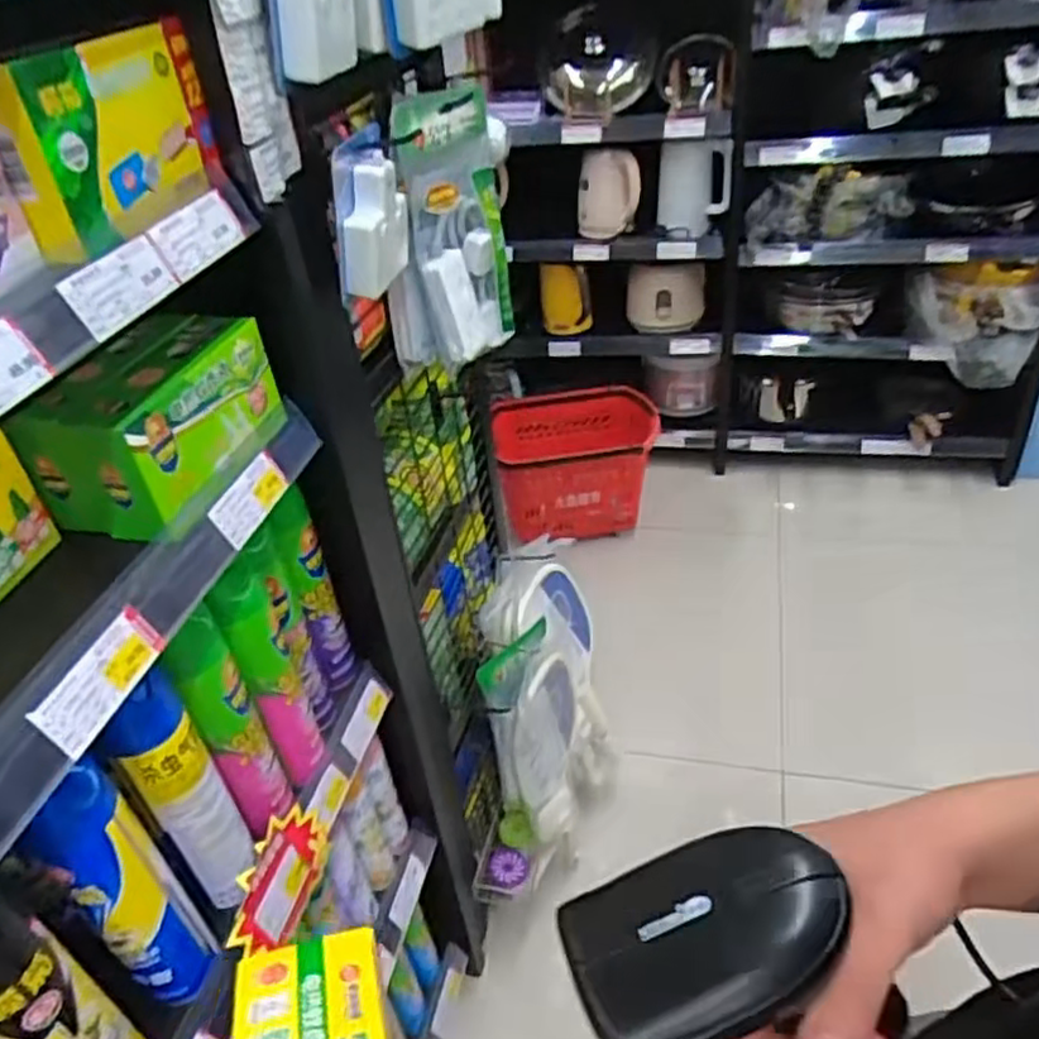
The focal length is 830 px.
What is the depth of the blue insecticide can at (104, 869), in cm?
62.4
